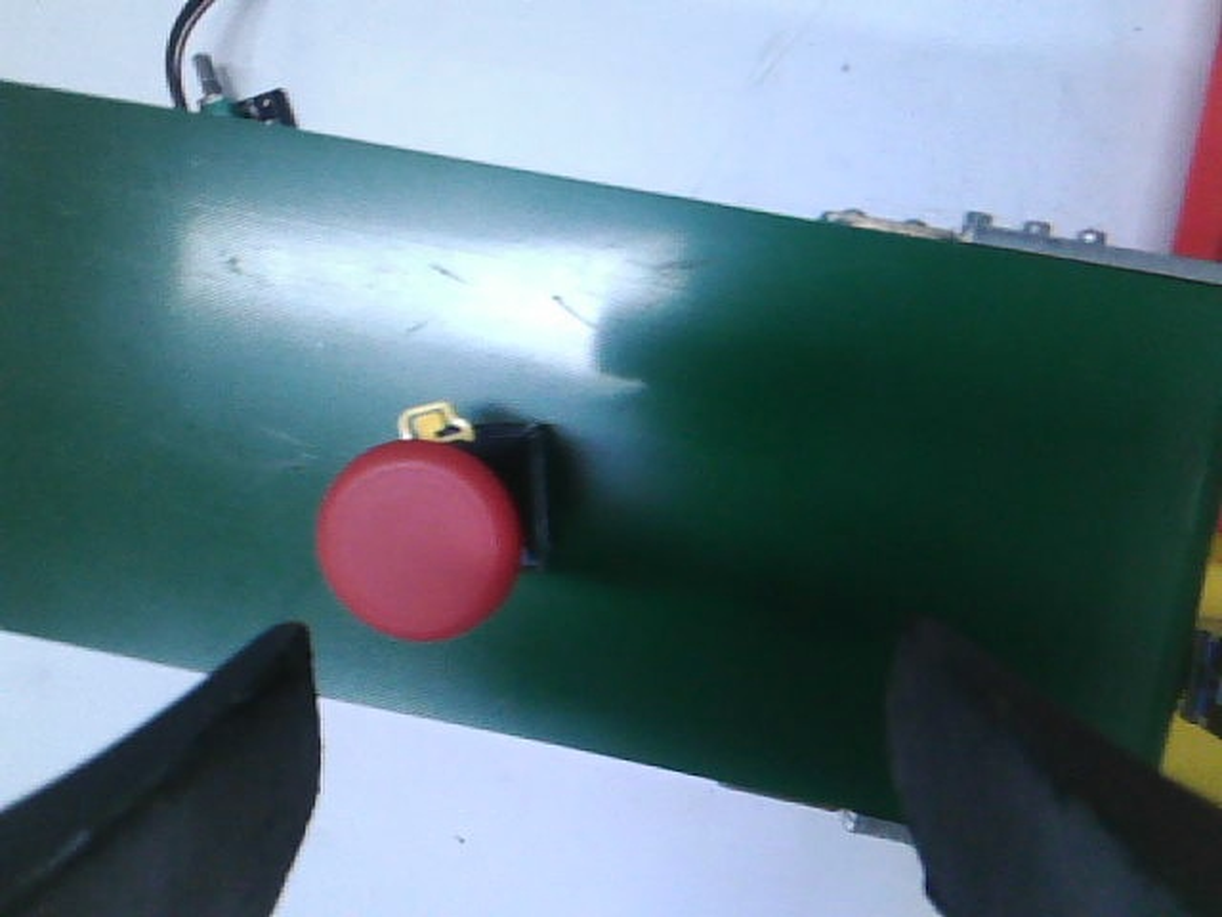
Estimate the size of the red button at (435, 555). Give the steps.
True size ≈ 3.5 cm
Endpoints: (347, 467), (492, 612)
Size in pixels = sqrt((492 - 347)^2 + (612 - 467)^2) = 205 px
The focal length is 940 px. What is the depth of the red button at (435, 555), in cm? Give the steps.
Distance = focal length * true size / size in pixels = 940 * 3.5 / 205 = 16.0 cm
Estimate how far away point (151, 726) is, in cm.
8.6
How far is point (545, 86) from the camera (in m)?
0.31
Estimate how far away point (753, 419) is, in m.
0.24
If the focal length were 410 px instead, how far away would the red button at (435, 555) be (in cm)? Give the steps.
Distance = focal length * true size / size in pixels = 410 * 3.5 / 205 = 7.0 cm
